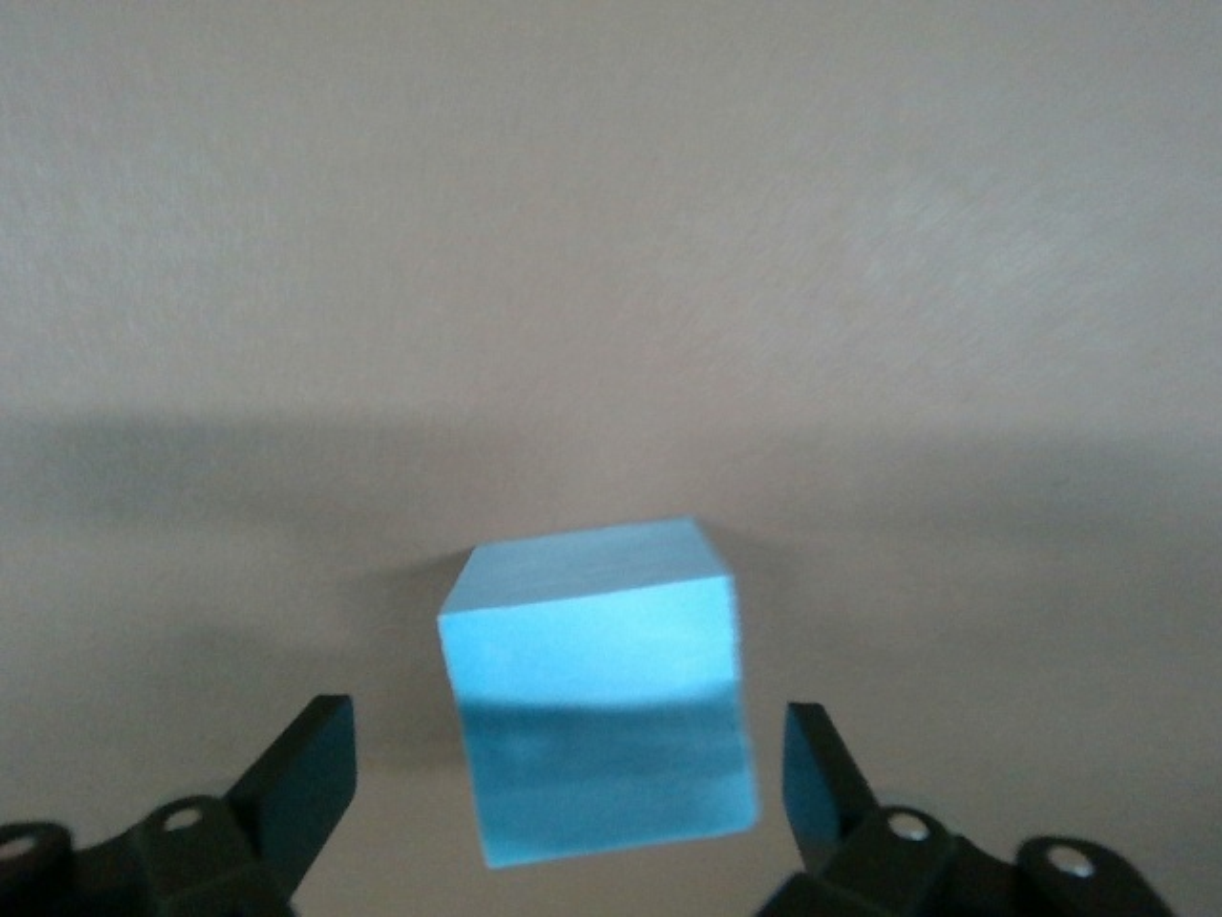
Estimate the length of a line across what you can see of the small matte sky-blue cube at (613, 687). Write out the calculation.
Actual span ~ 5.7 cm
Endpoints: (459, 710), (739, 670)
Span in the image = sqrt((739 - 459)**2 + (710 - 670)**2) = 283 px
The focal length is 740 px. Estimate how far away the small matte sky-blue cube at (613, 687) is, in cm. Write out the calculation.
Distance from the camera = focal length * actual span / span in the image = 740 * 5.7 / 283 = 14.9 cm
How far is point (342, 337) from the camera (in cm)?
18.9
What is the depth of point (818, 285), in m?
0.20
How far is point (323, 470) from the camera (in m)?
0.19
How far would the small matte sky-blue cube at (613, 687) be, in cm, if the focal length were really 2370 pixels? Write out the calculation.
Distance from the camera = focal length * actual span / span in the image = 2370 * 5.7 / 283 = 47.7 cm
